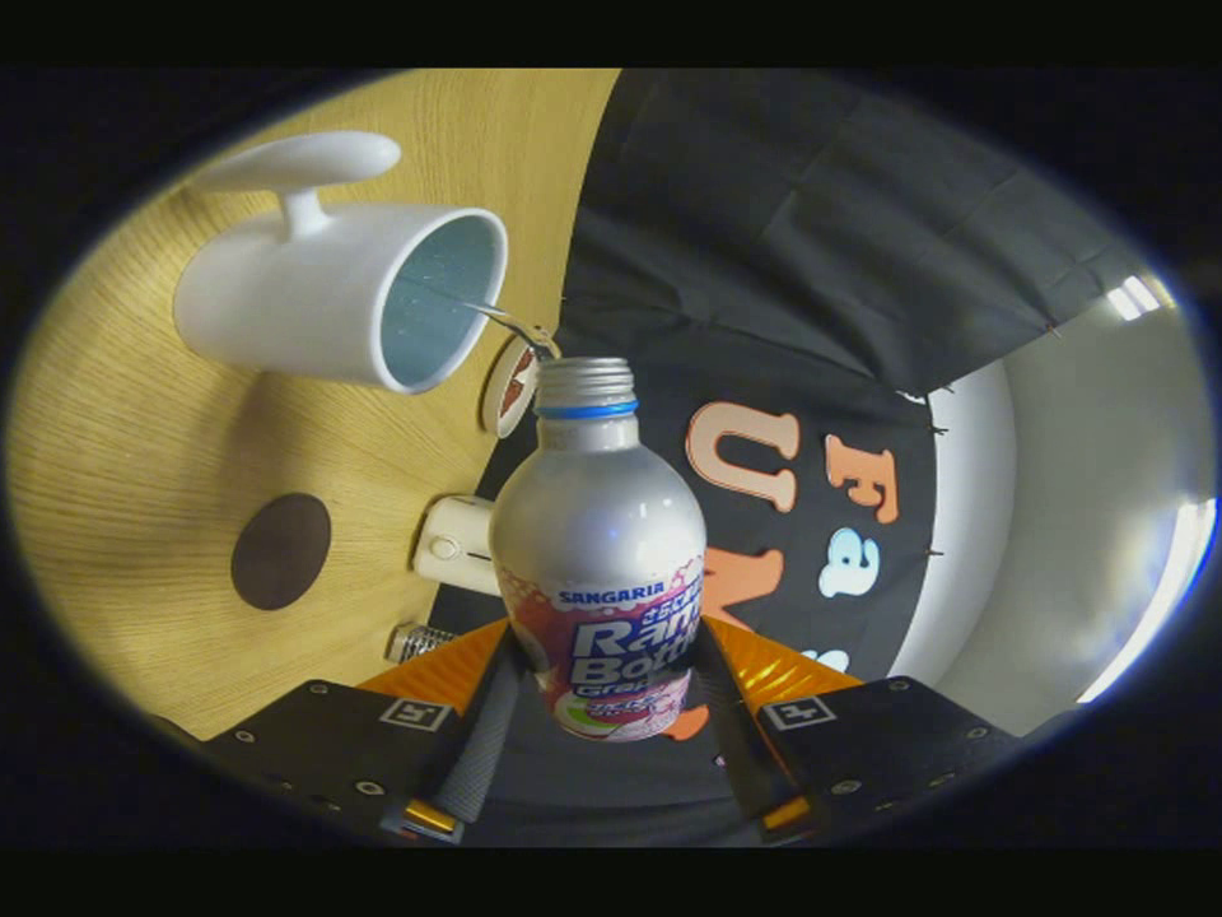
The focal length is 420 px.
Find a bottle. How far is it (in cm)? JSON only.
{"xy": [595, 517], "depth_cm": 9.7}
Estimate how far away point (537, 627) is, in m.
0.109
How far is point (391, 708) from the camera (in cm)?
7.1
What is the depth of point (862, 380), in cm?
88.5
